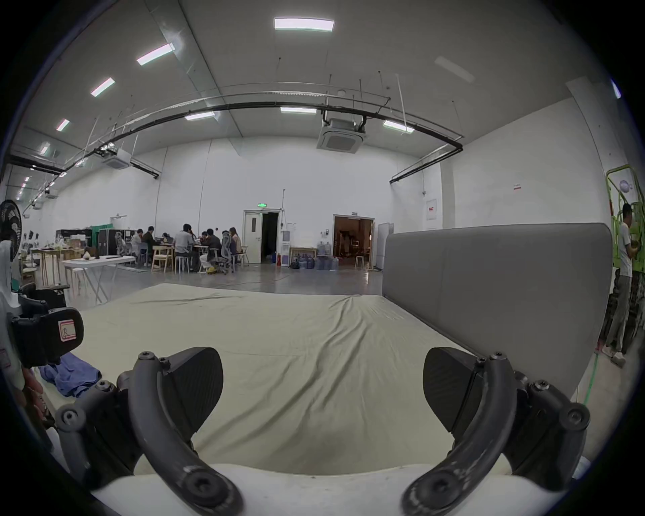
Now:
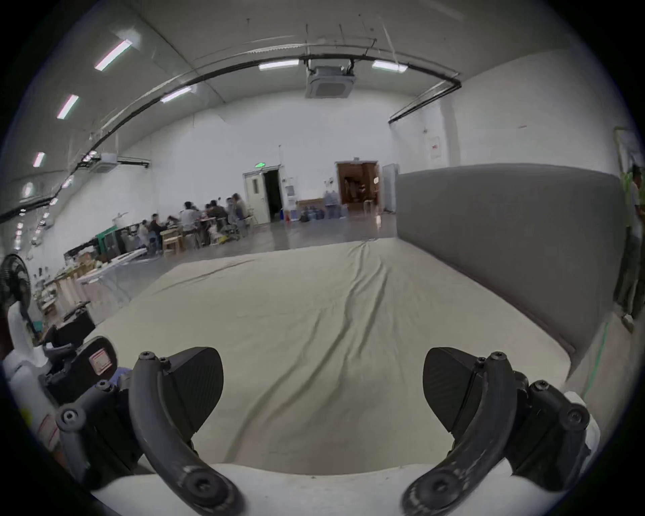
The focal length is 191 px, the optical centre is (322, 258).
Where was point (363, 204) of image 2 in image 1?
[354, 259]
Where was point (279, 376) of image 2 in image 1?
[239, 412]
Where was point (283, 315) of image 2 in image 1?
[254, 355]
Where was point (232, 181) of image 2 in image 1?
[232, 215]
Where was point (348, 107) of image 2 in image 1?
[354, 163]
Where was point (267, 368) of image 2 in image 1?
[228, 402]
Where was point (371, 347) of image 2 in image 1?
[337, 399]
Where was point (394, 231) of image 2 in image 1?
[379, 289]
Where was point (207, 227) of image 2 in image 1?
[198, 254]
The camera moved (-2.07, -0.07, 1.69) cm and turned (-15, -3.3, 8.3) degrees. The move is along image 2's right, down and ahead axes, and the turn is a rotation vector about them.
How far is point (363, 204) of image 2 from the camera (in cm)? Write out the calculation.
In image 1: (354, 259)
Lens distortion: small
Without the rotation = (354, 259) rotated by (15, 3.3, -8.3) degrees = (363, 202)
Disparity in y = 202 − 204 = -2 px, too small to triangulate
Depth ≈ 796.7 cm
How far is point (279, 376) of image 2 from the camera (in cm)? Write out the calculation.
In image 1: (239, 412)
Lens distortion: too large to triangulate
Depth ≈ 40.0 cm
